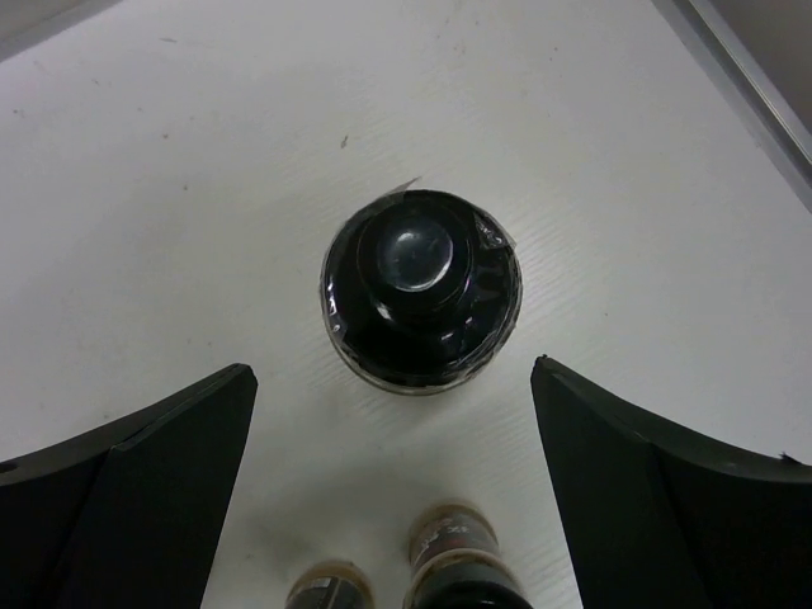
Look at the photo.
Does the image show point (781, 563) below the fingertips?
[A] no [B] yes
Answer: B
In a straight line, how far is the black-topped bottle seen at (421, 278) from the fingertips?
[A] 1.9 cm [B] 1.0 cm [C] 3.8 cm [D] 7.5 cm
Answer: C
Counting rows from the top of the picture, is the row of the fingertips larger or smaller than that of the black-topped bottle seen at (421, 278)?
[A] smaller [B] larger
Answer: B
